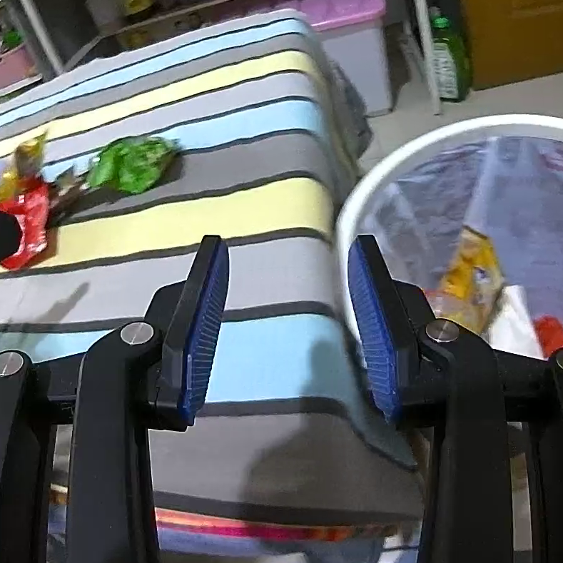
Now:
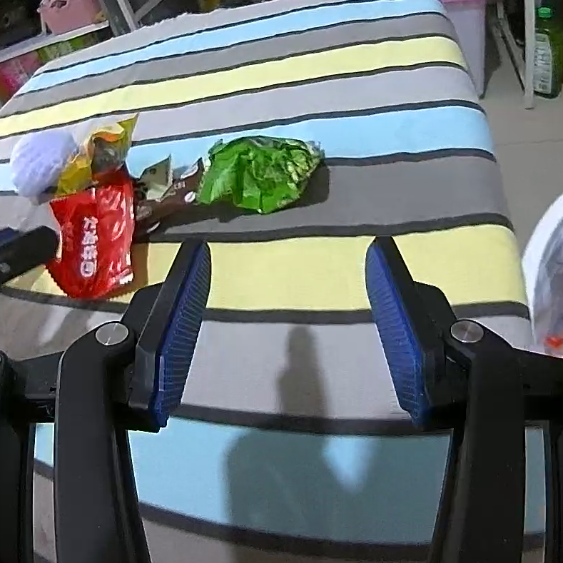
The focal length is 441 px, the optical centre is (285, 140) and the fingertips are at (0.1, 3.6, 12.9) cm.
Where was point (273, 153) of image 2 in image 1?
[141, 148]
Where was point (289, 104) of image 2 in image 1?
[165, 118]
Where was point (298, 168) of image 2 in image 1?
[157, 156]
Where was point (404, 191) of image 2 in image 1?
[236, 164]
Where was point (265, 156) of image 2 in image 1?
[136, 151]
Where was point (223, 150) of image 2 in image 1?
[106, 150]
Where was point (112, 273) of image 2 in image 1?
[31, 250]
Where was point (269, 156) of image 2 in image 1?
[138, 150]
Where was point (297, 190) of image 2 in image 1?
[158, 172]
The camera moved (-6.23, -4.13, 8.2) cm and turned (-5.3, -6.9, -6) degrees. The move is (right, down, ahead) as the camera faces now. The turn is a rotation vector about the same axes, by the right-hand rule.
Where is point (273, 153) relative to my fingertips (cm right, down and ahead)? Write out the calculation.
Same point in image 1: (141, 148)
Lens distortion: too large to triangulate
Depth ≈ 24.9 cm
Right of the camera = (x − centre x) × depth / focal length = (273 − 285) × 24.9 / 441 = -0.7 cm
Down from the camera = (y − centre y) × depth / focal length = (153 − 140) × 24.9 / 441 = 0.7 cm
Offset = (right, down, depth) − fingertips = (-0.7, 0.7, 24.9) − (0.1, 3.6, 12.9) = (-0.8, -2.9, 12.0) cm
Is that point where the fingertips would close? no
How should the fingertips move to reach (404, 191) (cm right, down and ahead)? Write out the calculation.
Same point in image 1: (236, 164)
Lens distortion: small
Corrected for the turn = (236, 164) rotated by (5.3, 6.9, 6) degrees = (289, 121)
Disparity in x = 289 − 404 = -115 px
Pixels from centre = 289 − 285 = 4 px
Depth = (focal length × move right − pixels from centre × move ahead) / disparity = (441 × (-6.23) − 4 × 8.2) / (-115) = (-2747.43 − 32.8) / (-115) = -2780.23 / (-115) = 24.2 cm
Right of the camera ≈ 6.7 cm
Down from the camera ≈ 2.9 cm
Offset = (right, down, depth) − fingertips = (6.7, 2.9, 24.2) − (0.1, 3.6, 12.9) = (6.6, -0.7, 11.3) cm
Is that point where the fingertips would close? no
